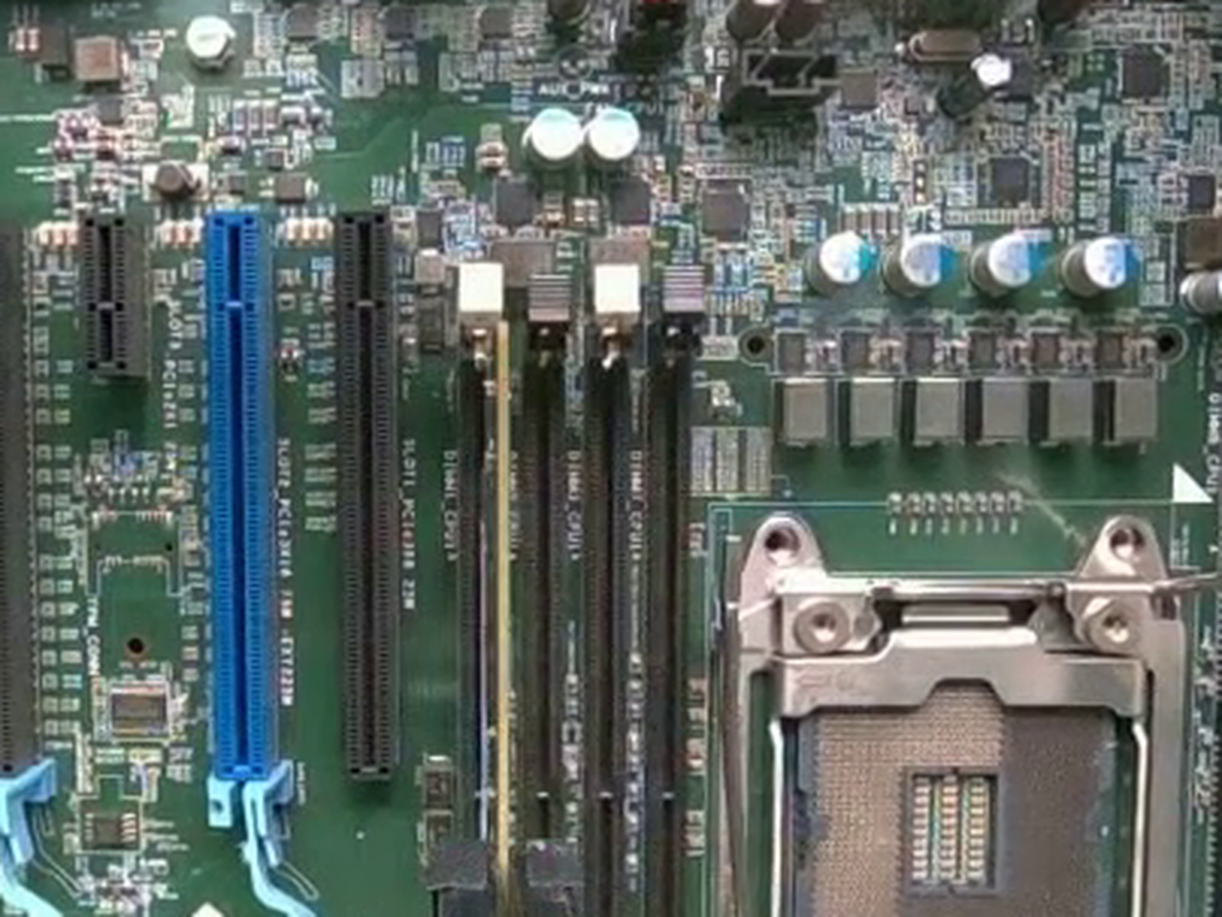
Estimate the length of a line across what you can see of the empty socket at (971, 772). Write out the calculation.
True size ≈ 7.2 cm
Edge pixels: (735, 770), (1179, 774)
Size in pixels = √((1179 - 735)² + (774 - 770)²) = 444 px
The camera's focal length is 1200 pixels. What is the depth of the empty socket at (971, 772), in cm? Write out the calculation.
Depth = focal length · true size / size in pixels = 1200 · 7.2 / 444 = 19.5 cm
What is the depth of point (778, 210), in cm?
19.2
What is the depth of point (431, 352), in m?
0.194
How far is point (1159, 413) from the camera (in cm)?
19.2
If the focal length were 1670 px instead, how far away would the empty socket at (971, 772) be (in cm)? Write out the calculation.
Depth = focal length · true size / size in pixels = 1670 · 7.2 / 444 = 27.1 cm
